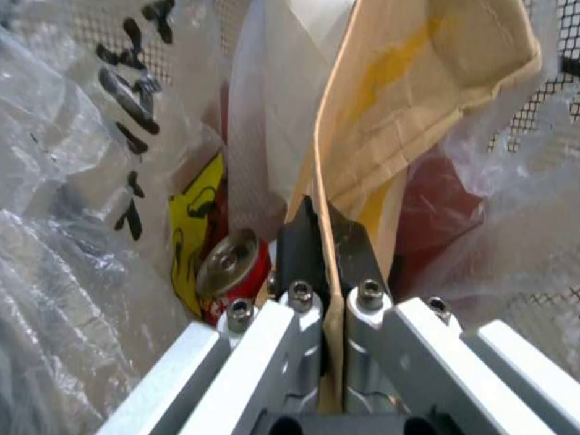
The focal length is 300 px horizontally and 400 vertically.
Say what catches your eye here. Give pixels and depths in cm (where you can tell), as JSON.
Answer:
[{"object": "brown paper", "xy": [388, 112], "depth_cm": 16.1}, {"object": "crushed red can", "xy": [230, 267]}]

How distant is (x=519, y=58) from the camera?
0.136 m

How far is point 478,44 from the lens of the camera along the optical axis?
0.141m

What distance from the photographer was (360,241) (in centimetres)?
11.6

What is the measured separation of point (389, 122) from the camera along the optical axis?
161 mm

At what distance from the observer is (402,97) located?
0.158 meters

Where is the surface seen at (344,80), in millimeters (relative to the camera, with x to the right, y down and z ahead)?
(25, -46, 136)

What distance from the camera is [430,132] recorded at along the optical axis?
157 mm

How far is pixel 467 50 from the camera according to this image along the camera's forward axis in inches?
5.69

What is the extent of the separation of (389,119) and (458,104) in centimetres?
3.5

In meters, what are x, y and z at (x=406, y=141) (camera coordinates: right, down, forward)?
(0.061, -0.030, 0.159)

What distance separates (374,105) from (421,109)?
0.024m

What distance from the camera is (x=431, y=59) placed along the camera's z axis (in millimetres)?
152
